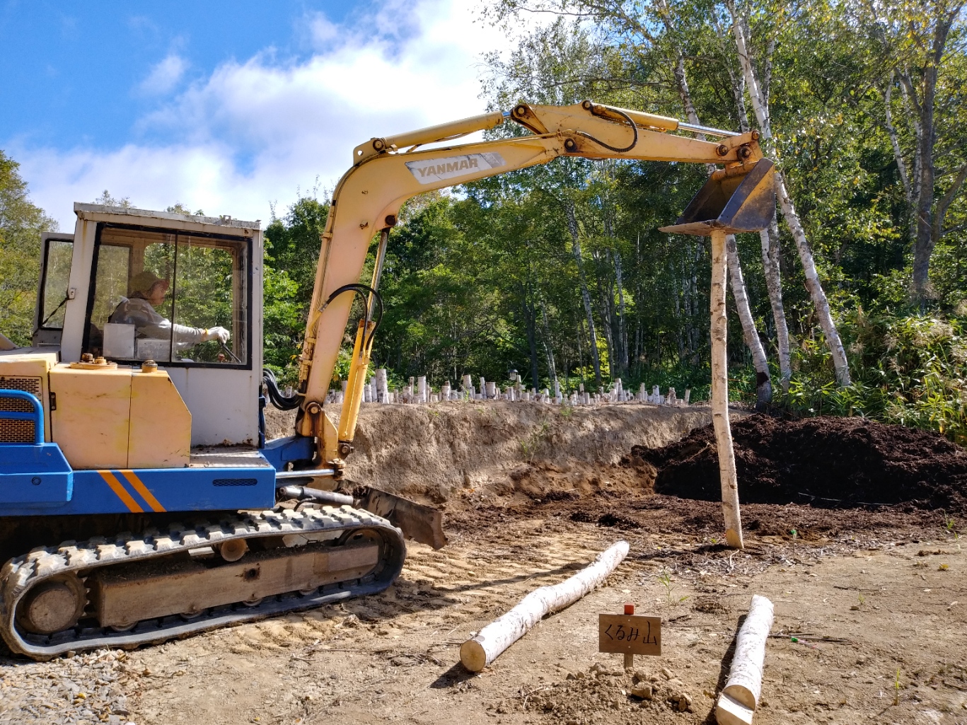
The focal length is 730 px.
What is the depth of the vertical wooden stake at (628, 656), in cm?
355.9
